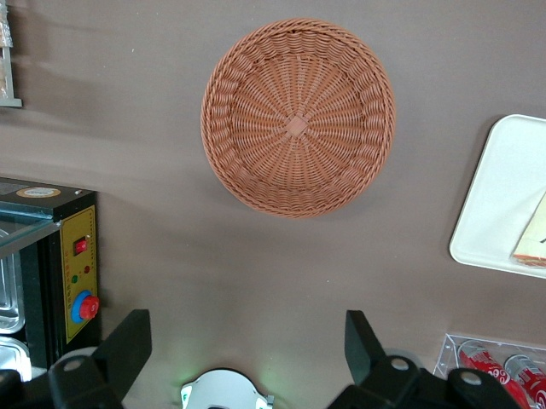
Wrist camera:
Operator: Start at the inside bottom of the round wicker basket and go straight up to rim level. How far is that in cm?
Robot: 4.5
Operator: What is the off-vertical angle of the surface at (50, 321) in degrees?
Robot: 65
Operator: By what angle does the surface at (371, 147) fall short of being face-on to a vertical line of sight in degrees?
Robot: 57
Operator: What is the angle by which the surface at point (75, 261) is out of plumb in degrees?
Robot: 1
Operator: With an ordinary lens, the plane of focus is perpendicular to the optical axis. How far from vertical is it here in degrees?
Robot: 73
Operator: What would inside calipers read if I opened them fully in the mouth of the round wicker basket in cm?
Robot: 26.7
